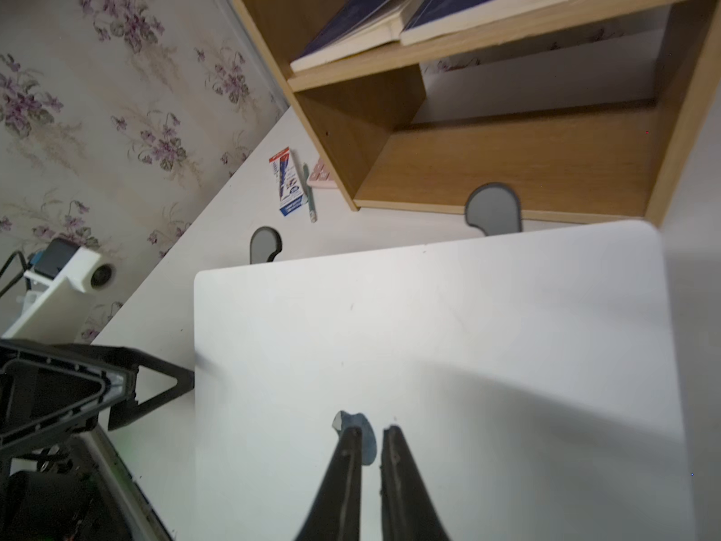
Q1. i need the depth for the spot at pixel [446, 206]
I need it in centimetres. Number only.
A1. 34.0

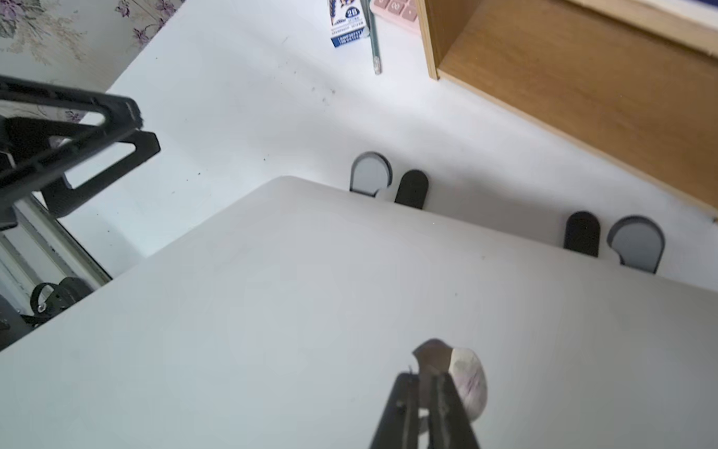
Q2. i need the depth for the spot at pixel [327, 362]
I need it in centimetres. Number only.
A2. 14.8

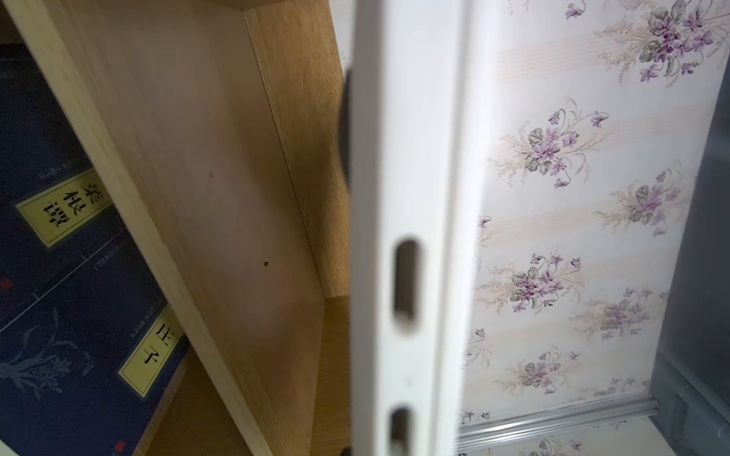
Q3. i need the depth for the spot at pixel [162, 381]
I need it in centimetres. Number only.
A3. 32.6

